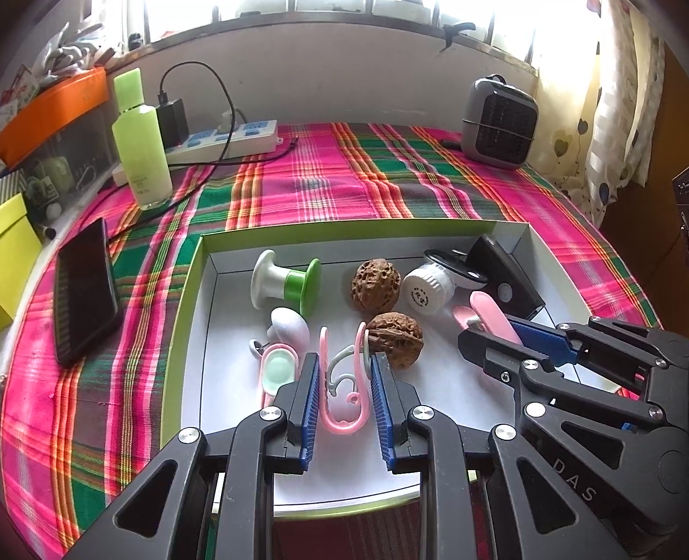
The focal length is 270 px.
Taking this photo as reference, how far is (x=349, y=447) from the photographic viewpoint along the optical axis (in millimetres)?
108

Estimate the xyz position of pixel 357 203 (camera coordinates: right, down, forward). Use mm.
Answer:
(11, -68, 235)

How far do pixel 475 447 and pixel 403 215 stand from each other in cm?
19.8

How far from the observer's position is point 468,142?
32.6 cm

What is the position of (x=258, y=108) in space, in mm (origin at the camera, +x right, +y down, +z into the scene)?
(-160, -323, 418)

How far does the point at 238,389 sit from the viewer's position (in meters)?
0.123

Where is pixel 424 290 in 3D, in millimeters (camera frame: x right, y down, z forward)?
(44, 5, 145)

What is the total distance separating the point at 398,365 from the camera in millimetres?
127

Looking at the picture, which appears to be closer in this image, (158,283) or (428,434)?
(428,434)

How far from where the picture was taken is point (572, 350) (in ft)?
0.315

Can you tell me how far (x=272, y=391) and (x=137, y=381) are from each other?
0.303 ft

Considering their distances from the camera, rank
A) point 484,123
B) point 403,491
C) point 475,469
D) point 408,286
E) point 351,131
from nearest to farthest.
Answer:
point 475,469, point 403,491, point 408,286, point 484,123, point 351,131

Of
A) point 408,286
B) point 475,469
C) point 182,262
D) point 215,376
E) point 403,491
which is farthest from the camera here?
point 182,262

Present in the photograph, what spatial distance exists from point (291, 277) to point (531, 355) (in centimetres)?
12.2

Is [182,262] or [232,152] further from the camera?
[232,152]

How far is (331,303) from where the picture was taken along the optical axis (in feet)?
0.529

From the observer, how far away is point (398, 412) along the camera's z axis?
3.04 inches

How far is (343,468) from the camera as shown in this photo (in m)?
0.102

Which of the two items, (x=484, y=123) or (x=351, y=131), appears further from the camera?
(x=351, y=131)

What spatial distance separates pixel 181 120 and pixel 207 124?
154 mm

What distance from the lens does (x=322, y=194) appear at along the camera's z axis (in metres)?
0.240

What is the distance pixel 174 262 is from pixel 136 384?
9.7 cm

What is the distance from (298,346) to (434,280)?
0.260 feet
